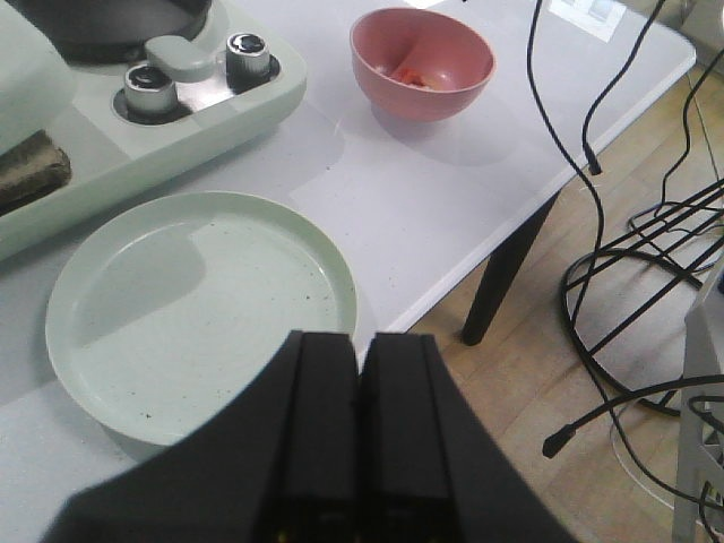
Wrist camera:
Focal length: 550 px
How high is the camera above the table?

It's 32.4 cm up.

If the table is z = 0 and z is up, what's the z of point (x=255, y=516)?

Its height is 25.6 cm.

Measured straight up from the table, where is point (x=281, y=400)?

Its height is 24.2 cm.

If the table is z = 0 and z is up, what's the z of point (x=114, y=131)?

It's 5.9 cm up.

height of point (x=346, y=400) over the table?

It's 24.0 cm up.

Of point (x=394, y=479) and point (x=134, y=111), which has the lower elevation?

Point (x=134, y=111) is lower.

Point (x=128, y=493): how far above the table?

Its height is 25.3 cm.

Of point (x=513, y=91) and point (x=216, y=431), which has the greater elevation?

Point (x=216, y=431) is higher.

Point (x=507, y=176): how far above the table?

It's 0.0 cm up.

